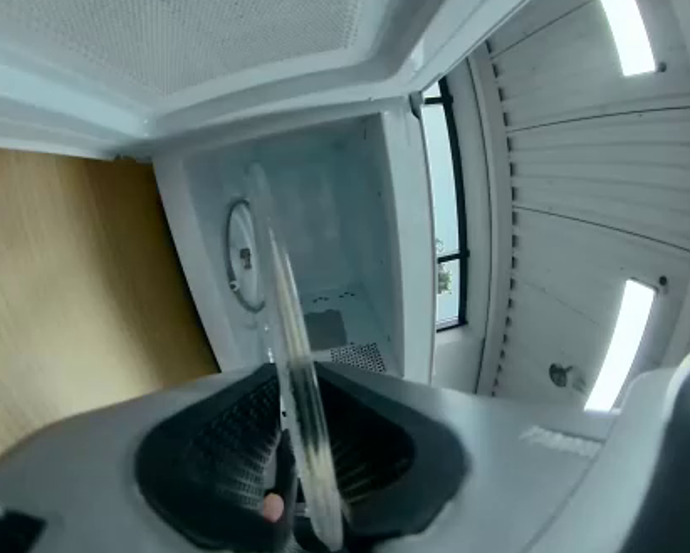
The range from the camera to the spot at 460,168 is 234.4 centimetres.
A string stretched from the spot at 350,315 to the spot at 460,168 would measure 248.5 centimetres.
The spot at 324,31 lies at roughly 8.2 centimetres from the camera.
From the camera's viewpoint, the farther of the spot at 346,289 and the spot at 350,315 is the spot at 346,289.
